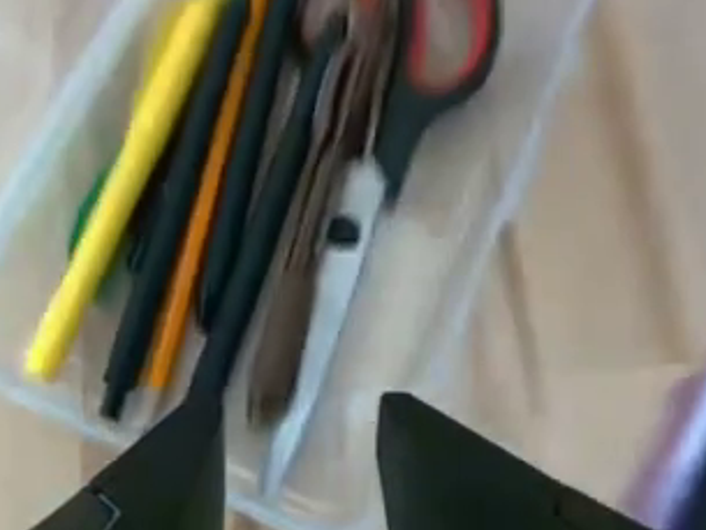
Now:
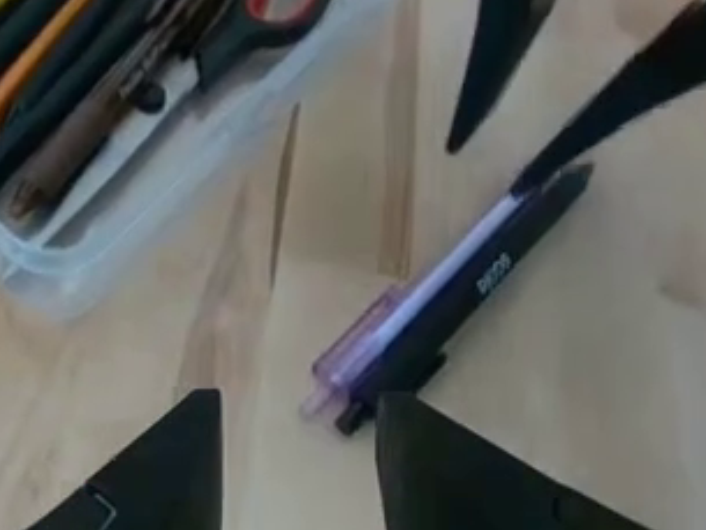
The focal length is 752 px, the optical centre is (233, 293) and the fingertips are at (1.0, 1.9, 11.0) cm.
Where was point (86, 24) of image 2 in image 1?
[243, 159]
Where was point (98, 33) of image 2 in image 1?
[258, 165]
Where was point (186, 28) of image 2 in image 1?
[355, 129]
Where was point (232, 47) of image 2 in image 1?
[410, 131]
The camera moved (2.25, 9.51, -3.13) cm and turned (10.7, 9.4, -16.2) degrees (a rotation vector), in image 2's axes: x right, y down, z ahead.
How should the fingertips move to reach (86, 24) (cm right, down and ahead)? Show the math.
Same point in image 1: (243, 159)
Lens distortion: small
With the camera's turn undone = (243, 159) rotated by (-10.7, -9.4, 16.2) degrees = (138, 289)
Disparity in y = 289 - 24 = 265 px
Pixels from centre = 289 - 293 = -4 px
Depth = (focal length · move down - pixels from centre · move ahead) / disparity = (752 · 9.51 - (-4) · (-3.13)) / 265 = (7151.52 - 12.52) / 265 = 7139 / 265 = 26.9 cm
Right of the camera = (x - centre x) · depth / focal length = (86 - 233) · 26.9 / 752 = -5.3 cm
Down from the camera = (y - centre y) · depth / focal length = (24 - 293) · 26.9 / 752 = -9.6 cm
Offset = (right, down, depth) - fingertips = (-5.3, -9.6, 26.9) - (1.0, 1.9, 11.0) = (-6.3, -11.5, 15.9) cm
Between the fingers? no
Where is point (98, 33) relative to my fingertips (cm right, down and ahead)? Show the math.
Same point in image 1: (258, 165)
Lens distortion: small
With the camera's turn undone = (258, 165) rotated by (-10.7, -9.4, 16.2) degrees = (151, 299)
Disparity in y = 299 - 33 = 266 px
Pixels from centre = 299 - 293 = 6 px
Depth = (focal length · move down - pixels from centre · move ahead) / disparity = (752 · 9.51 - 6 · (-3.13)) / 266 = (7151.52 - (-18.78)) / 266 = 7170.3 / 266 = 27.0 cm
Right of the camera = (x - centre x) · depth / focal length = (98 - 233) · 27.0 / 752 = -4.8 cm
Down from the camera = (y - centre y) · depth / focal length = (33 - 293) · 27.0 / 752 = -9.3 cm
Offset = (right, down, depth) - fingertips = (-4.8, -9.3, 27.0) - (1.0, 1.9, 11.0) = (-5.8, -11.2, 16.0) cm
Between the fingers? no
